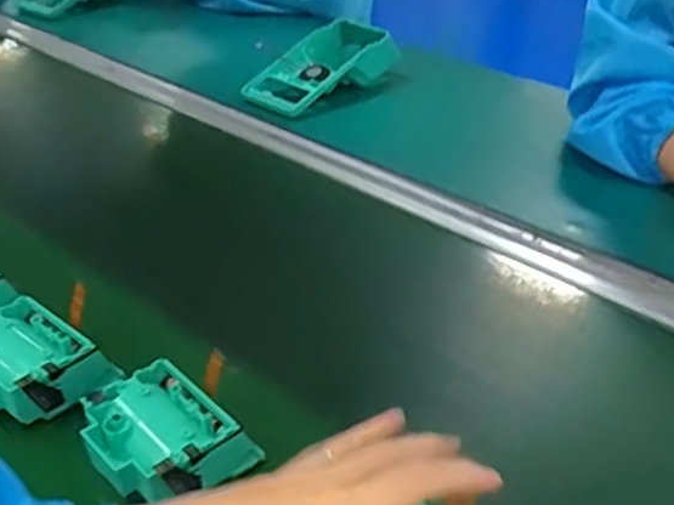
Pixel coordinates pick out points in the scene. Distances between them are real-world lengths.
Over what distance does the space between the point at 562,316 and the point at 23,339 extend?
745 millimetres

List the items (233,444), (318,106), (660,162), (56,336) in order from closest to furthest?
(233,444) → (56,336) → (660,162) → (318,106)

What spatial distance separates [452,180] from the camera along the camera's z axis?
1.254 metres

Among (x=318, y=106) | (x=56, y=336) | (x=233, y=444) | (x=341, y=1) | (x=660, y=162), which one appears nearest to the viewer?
(x=233, y=444)

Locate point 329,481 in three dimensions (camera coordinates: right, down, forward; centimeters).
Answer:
(-0.3, 8.9, 30.4)

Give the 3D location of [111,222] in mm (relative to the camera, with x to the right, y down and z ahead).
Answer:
(-372, -49, 1315)

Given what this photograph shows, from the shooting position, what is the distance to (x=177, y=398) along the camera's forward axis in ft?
1.479

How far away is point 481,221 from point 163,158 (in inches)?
29.16

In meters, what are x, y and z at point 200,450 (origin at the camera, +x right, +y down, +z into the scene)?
(-0.071, 0.104, 0.412)

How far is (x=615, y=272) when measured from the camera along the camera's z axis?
61.3 centimetres

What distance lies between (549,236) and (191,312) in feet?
2.514

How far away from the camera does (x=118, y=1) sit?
1.212m

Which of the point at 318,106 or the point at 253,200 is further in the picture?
the point at 253,200

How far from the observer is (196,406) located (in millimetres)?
450

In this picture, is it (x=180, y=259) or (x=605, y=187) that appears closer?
(x=605, y=187)

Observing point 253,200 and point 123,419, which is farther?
point 253,200

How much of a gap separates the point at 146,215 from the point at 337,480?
3.529 feet

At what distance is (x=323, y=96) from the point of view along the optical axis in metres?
0.883

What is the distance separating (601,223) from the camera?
29.25 inches

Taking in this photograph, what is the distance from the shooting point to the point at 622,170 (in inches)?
28.36

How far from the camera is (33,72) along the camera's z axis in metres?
1.312

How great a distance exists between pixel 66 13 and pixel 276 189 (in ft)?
1.268

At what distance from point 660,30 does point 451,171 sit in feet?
1.723
